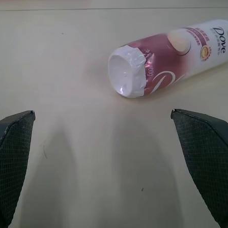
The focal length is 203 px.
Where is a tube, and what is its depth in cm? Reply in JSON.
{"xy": [173, 54], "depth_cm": 14.1}
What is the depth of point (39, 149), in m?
0.118
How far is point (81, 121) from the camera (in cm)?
13.5
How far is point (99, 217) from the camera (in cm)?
9.2
